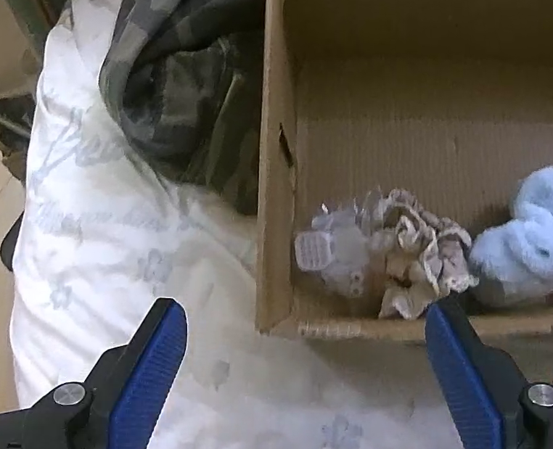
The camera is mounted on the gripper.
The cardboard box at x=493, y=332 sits 166 millimeters from the camera.
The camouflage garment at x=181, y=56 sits 291 millimeters from the camera.
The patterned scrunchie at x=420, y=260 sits 217 millimeters from the camera.
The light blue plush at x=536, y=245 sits 185 millimeters from the camera.
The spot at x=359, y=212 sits 249 millimeters from the camera.
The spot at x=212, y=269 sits 276 millimeters from the camera.
